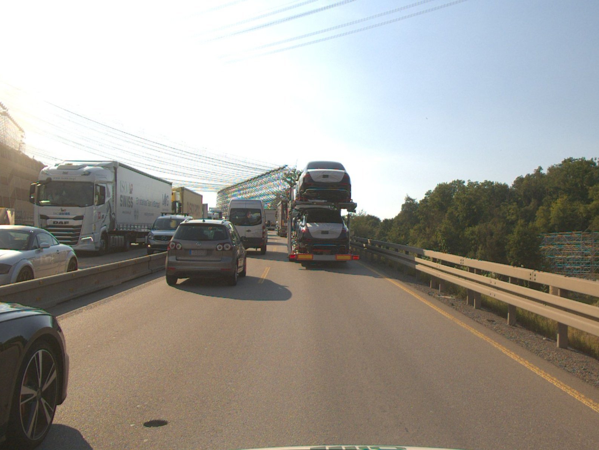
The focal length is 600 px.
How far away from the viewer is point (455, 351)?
24.5ft

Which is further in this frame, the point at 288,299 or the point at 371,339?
the point at 288,299

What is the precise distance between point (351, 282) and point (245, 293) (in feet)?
13.2

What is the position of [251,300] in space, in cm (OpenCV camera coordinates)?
(-98, 145, 1236)

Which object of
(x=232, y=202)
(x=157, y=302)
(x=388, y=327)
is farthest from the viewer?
(x=232, y=202)

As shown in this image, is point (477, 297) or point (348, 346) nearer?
point (348, 346)

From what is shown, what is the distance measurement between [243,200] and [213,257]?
595 inches

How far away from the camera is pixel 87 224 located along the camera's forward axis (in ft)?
81.3

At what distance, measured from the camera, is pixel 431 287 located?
15.6 meters

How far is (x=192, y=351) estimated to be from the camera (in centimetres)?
736

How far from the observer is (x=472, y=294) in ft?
41.3

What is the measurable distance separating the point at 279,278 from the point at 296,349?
957 centimetres

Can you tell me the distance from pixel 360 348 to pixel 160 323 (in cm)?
341

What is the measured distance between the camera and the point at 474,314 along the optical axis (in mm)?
10786

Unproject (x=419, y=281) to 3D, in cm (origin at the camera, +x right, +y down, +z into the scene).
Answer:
(349, 156, 1738)

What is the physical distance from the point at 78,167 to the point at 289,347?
65.8 ft

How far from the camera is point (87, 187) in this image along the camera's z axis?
86.7 ft

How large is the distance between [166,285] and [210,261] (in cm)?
138

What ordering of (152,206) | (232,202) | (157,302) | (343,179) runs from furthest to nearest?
(152,206) > (232,202) > (343,179) > (157,302)

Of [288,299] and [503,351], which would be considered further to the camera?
[288,299]

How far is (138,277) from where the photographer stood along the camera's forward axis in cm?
1657

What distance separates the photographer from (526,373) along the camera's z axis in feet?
21.1

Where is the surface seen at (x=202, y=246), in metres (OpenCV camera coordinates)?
(-2.30, 0.48, 14.47)
